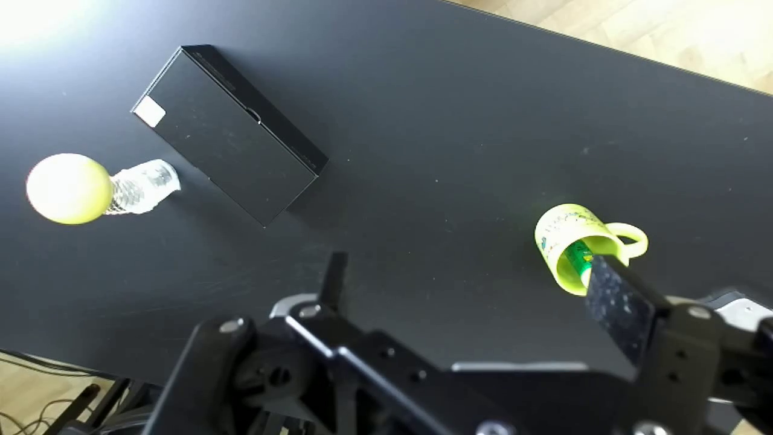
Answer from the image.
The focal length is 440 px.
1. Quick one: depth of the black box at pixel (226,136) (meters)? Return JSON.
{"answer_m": 0.509}
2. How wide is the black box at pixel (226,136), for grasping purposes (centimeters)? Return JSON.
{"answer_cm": 11.8}
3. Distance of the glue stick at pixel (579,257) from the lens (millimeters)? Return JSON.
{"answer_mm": 557}
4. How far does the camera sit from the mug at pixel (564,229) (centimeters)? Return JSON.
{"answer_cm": 54.0}
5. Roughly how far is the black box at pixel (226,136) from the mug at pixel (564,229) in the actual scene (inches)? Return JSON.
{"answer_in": 16.4}
